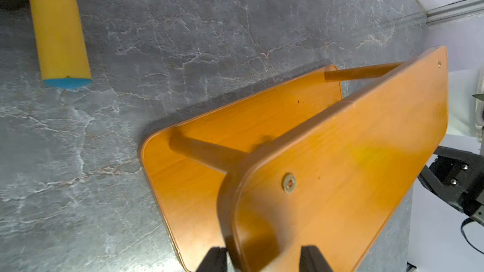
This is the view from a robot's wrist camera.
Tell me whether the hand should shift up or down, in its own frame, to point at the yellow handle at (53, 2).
up

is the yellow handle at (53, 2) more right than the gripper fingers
no

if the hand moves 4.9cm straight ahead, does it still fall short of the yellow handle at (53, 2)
yes

